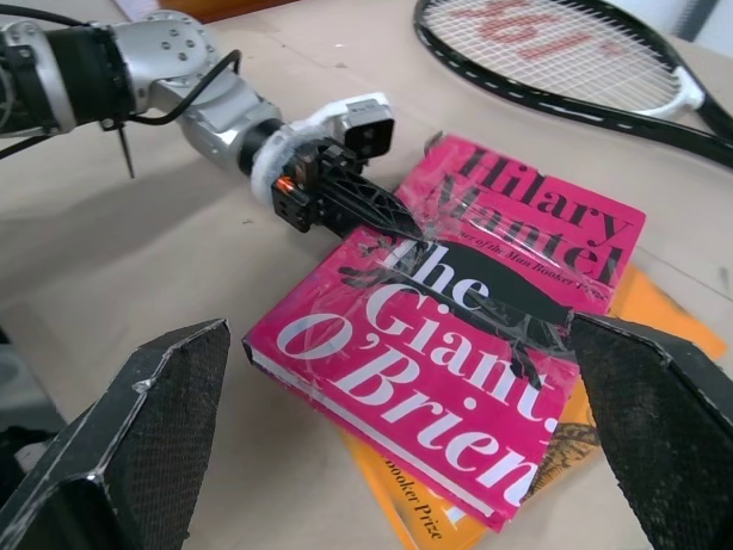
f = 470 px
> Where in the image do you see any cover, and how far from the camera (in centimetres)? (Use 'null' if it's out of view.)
x=427, y=339, 26.2 cm
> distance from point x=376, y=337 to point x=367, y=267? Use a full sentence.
The distance of point x=376, y=337 from point x=367, y=267 is about 5.2 cm.
